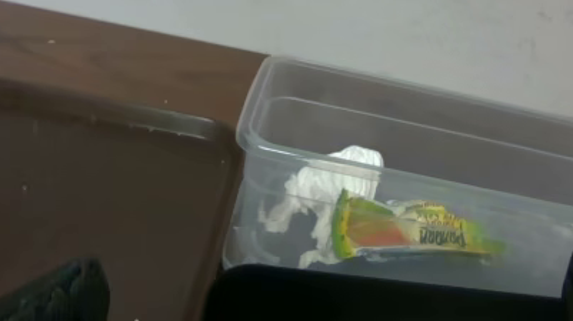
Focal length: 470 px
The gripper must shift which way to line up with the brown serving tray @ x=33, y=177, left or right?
Left.
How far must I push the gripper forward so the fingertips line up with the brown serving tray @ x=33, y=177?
21.2 cm.
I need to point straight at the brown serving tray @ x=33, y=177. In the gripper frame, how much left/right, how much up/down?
21.2 cm left and 10.2 cm down.
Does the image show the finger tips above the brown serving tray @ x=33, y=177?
No.
